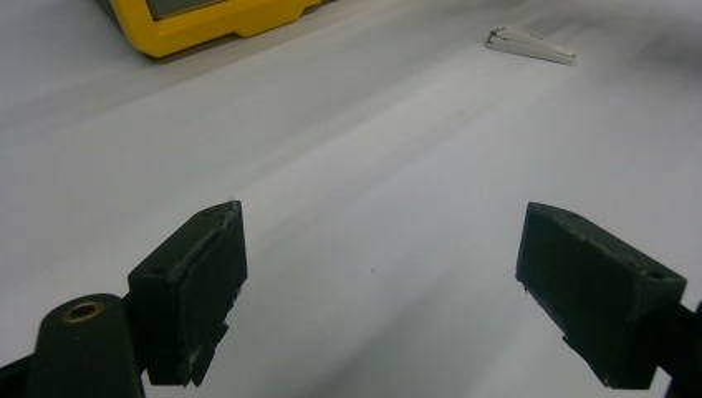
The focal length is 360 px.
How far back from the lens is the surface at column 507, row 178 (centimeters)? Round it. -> 22cm
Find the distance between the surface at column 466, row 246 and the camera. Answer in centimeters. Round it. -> 19cm
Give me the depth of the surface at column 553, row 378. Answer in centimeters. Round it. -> 16cm
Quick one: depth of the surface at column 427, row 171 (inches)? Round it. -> 9in
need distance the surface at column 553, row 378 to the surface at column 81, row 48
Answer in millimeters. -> 363mm
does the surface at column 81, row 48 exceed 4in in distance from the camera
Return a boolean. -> True
